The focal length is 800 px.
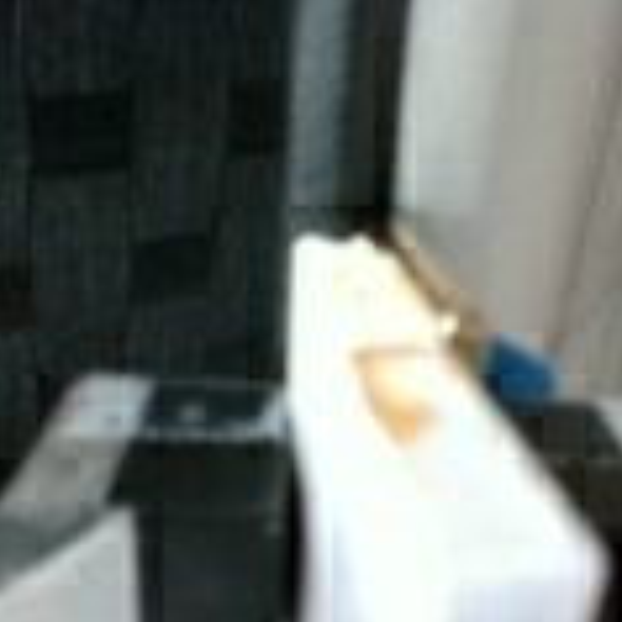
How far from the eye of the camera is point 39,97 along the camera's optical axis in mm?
271

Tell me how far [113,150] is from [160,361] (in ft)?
0.322

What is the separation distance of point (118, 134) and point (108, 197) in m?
0.024

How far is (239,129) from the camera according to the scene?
0.298 m

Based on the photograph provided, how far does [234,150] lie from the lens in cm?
30.2

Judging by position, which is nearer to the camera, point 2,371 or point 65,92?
point 65,92

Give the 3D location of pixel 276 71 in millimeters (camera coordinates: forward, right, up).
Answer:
(292, -12, 86)

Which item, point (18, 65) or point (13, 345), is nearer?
point (18, 65)

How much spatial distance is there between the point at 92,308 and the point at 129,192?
51mm

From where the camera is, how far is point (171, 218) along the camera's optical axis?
310mm

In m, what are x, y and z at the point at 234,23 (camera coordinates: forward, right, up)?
(0.278, -0.026, 0.098)

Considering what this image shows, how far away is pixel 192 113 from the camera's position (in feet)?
0.950

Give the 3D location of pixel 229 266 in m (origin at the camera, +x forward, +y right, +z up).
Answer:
(0.330, -0.034, 0.018)

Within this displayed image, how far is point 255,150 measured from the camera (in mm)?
305

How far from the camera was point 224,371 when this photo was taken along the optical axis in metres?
0.362

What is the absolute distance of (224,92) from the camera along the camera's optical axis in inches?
11.38

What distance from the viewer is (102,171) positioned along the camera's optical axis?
0.292 m

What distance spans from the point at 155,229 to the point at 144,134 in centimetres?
3.8

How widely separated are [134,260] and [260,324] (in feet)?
0.215

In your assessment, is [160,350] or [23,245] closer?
[23,245]
